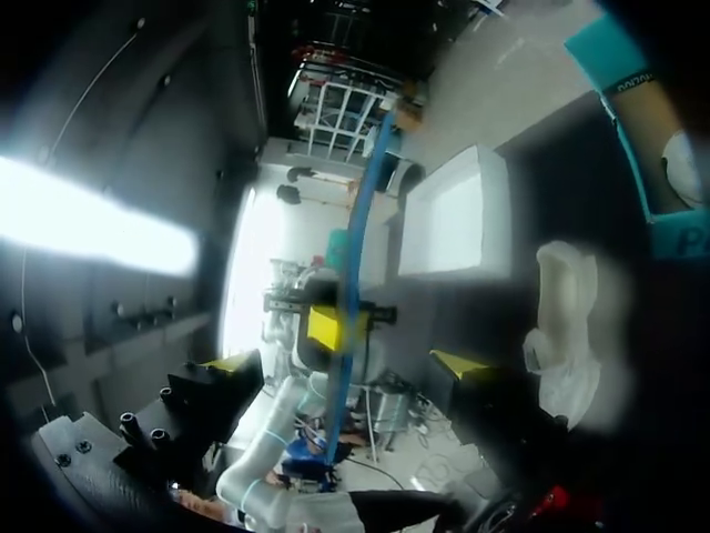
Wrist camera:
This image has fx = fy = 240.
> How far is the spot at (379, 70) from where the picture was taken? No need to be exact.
Around 2.4m.
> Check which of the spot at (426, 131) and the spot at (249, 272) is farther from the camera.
The spot at (249, 272), by depth.
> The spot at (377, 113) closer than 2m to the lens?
No.
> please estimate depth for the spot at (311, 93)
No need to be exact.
I'd estimate 3.5m.
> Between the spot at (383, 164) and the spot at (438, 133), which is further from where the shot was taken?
The spot at (438, 133) is further away.
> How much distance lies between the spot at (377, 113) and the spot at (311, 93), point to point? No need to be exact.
1.4m
